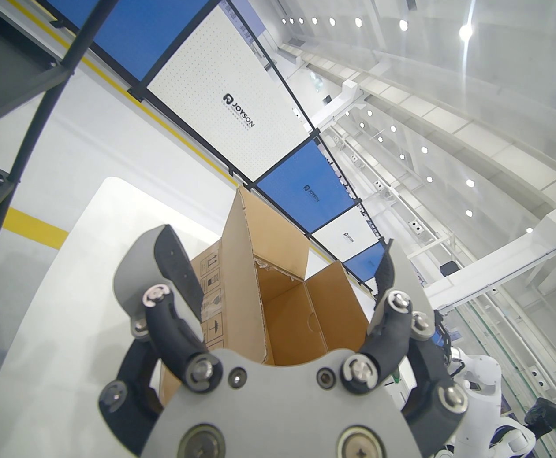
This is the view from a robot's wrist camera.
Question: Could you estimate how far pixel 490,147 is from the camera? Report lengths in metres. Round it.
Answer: Pixel 490,147 sits about 3.88 metres away.

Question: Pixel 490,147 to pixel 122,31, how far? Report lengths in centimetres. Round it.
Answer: Best guess: 605 centimetres.

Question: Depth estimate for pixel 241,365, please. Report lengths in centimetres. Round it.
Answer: About 6 centimetres from the camera.

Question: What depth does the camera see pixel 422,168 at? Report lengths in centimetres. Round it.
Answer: Around 600 centimetres.

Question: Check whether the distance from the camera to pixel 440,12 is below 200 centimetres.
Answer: No.

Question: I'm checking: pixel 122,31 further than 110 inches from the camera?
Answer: No.

